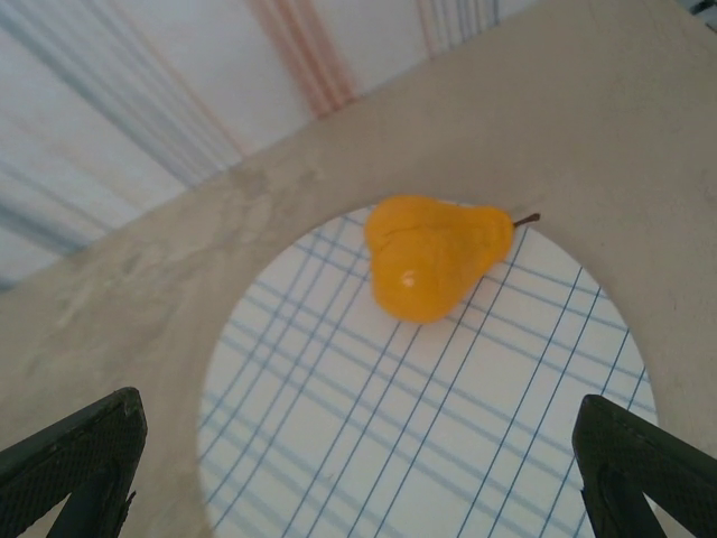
> Tell me how wide the wrinkled orange fruit is.
~2.6 inches
> What's the depth of the wrinkled orange fruit in this frame?
~8.4 inches
